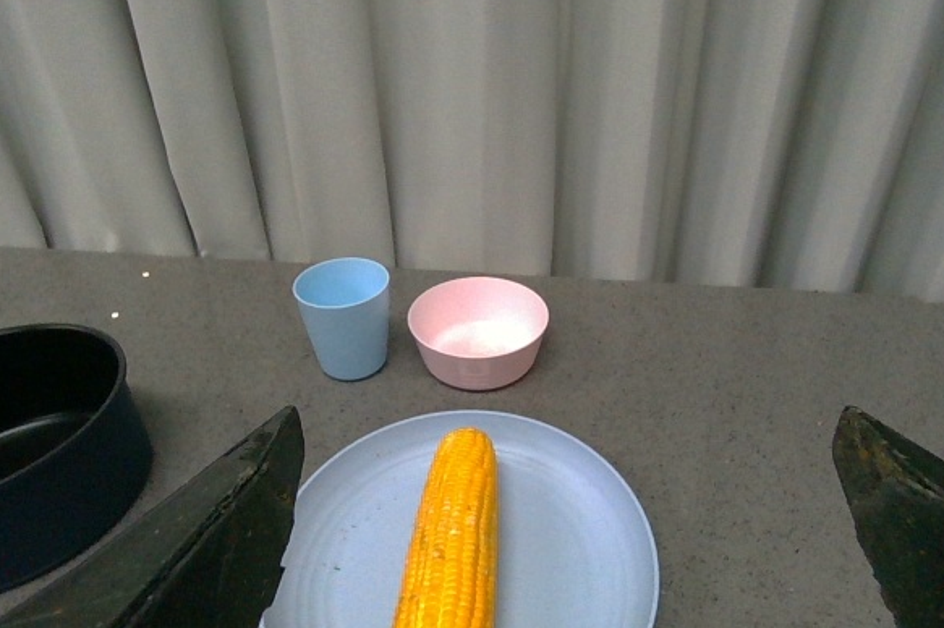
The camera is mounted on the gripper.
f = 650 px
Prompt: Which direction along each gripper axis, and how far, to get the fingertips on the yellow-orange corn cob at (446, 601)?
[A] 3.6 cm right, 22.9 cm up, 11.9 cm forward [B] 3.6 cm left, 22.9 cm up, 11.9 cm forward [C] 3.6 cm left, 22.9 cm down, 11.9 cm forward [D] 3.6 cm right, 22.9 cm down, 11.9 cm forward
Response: C

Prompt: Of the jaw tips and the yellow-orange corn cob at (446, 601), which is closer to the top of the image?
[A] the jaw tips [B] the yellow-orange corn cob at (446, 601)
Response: A

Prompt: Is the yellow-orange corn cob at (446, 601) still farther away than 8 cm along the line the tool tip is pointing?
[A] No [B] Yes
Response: B

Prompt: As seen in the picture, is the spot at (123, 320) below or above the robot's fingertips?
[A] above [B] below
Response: A

